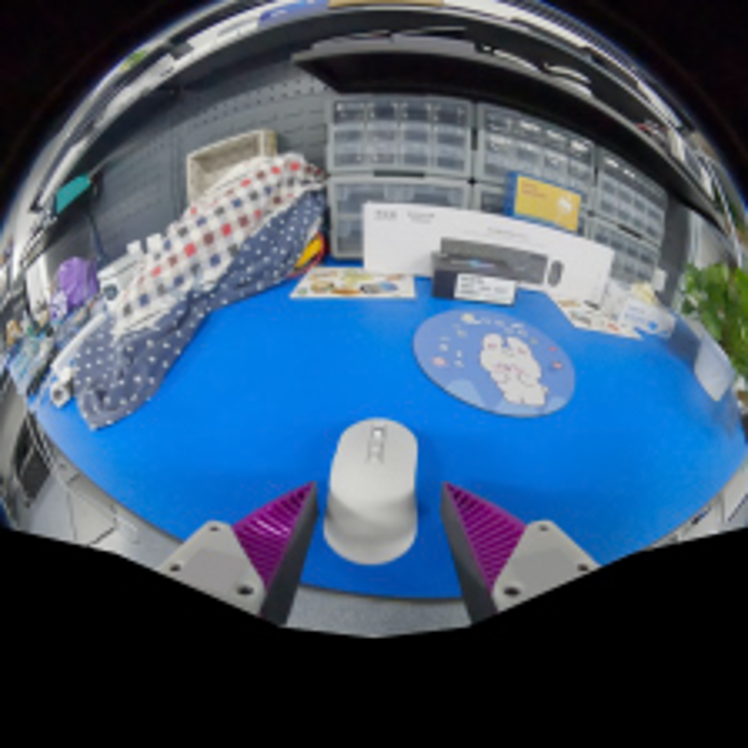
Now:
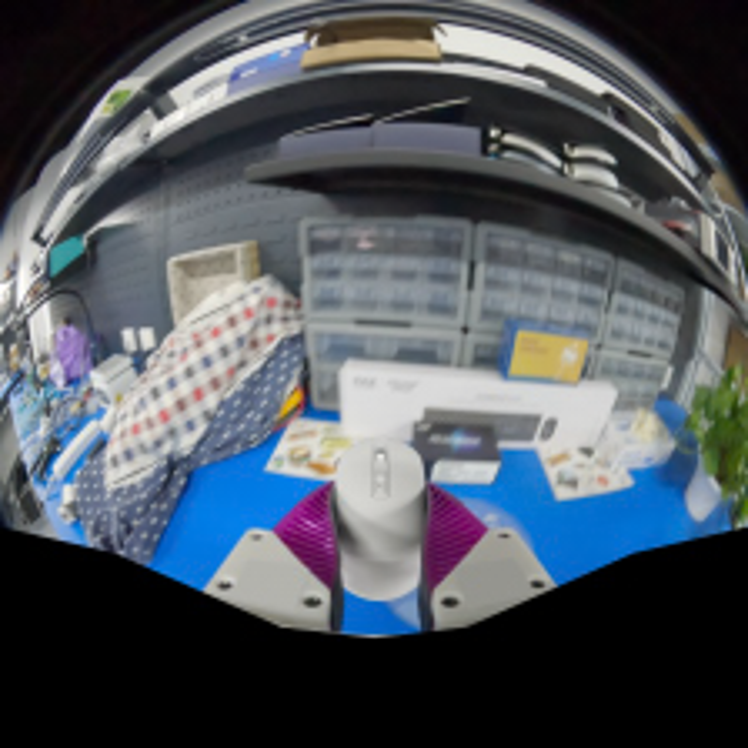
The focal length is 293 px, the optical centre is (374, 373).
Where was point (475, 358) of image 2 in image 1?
[483, 205]
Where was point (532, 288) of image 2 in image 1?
[527, 153]
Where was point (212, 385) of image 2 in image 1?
[240, 222]
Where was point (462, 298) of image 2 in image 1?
[468, 155]
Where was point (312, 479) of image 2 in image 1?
[337, 299]
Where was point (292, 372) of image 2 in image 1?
[314, 218]
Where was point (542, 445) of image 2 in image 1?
[551, 290]
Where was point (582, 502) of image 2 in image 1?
[597, 337]
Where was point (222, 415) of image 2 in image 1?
[247, 250]
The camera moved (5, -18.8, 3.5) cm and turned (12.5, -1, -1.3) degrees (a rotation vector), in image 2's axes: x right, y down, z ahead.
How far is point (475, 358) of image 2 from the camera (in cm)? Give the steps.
Same point in image 1: (483, 205)
Lens distortion: too large to triangulate
Depth by eye ≈ 50.0 cm
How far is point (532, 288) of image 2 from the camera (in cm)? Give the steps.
Same point in image 1: (527, 153)
Lens distortion: too large to triangulate
Depth by eye ≈ 42.7 cm
